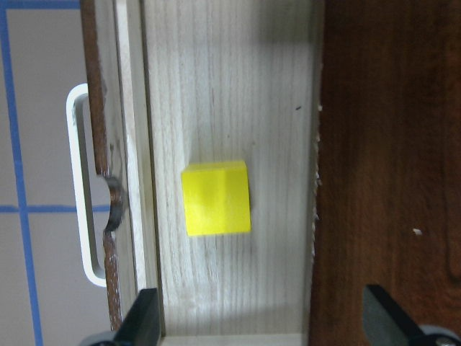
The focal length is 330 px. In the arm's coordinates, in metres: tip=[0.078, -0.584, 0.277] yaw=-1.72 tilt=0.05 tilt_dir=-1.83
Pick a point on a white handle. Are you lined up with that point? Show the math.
White handle: at (95, 273)
Going straight down, the gripper lands at: (243, 235)
Offset right in the picture ≈ -0.123 m
Offset up in the picture ≈ -0.036 m
Picture right, in the arm's axes = (cos(yaw), sin(yaw)) = (cos(-1.72), sin(-1.72)) = (-0.149, -0.989)
Picture up, in the arm's axes = (-sin(yaw), cos(yaw)) = (0.989, -0.149)
Move = offset right · picture right + offset up · picture up = -0.123 · (-0.149, -0.989) + (-0.036) · (0.989, -0.149) = (-0.017, 0.127) m
New position = tip + move = (0.078, -0.584) + (-0.017, 0.127) = (0.061, -0.457) m
Length of the move = √((-0.017)² + 0.127²) = 0.128 m
Lined up (within 0.02 m)? 0.128 ≥ 0.02, so no
